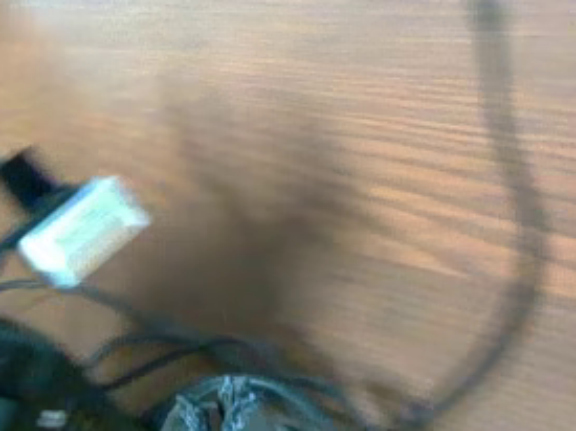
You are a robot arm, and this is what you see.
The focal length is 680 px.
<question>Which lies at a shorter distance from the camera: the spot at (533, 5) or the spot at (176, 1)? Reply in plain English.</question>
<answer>That's the spot at (533, 5).</answer>
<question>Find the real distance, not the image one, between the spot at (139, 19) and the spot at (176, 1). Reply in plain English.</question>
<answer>Close to 3.9 cm.</answer>
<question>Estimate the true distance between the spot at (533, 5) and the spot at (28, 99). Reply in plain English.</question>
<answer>Best guess: 40.6 cm.</answer>
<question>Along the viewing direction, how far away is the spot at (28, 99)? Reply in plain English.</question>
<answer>Maybe 58.0 cm.</answer>
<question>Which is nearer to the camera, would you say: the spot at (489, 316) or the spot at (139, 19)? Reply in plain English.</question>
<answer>The spot at (489, 316) is nearer.</answer>
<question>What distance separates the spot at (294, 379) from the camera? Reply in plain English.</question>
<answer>Around 32.4 cm.</answer>
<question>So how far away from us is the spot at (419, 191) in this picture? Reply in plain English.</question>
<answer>I'd estimate 36.5 cm.</answer>
